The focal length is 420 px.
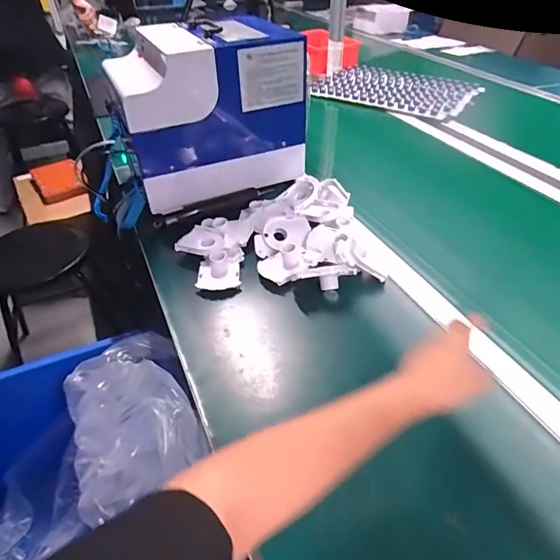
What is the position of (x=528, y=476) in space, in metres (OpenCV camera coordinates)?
(0.256, 0.202, 0.430)

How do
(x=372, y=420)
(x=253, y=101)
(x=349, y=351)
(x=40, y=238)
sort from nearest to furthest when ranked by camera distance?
(x=372, y=420)
(x=349, y=351)
(x=253, y=101)
(x=40, y=238)

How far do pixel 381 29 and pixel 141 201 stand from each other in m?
1.554

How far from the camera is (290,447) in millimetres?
335

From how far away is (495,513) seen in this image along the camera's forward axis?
398mm

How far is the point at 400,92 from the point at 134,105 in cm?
89.9

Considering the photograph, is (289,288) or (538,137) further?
(538,137)

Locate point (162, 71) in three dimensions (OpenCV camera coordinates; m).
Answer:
(-0.180, -0.320, 0.640)

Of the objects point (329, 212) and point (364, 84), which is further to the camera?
point (364, 84)

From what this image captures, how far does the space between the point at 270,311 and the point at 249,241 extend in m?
0.152

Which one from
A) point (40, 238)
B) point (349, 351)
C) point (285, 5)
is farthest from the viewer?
point (285, 5)

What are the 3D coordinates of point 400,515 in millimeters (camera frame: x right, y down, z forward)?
(116, 227, 402)

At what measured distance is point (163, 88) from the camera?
0.649 meters

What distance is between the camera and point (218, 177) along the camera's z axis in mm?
806

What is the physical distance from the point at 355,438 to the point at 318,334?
0.250 m

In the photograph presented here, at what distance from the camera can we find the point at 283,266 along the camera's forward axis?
2.181 ft

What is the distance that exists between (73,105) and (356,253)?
1.708 meters

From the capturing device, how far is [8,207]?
2.030 meters

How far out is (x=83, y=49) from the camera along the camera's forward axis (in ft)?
5.897

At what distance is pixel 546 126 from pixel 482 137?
10.78 inches

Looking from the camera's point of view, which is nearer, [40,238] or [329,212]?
[329,212]

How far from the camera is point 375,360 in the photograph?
23.65 inches

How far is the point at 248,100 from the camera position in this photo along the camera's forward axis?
0.720 m
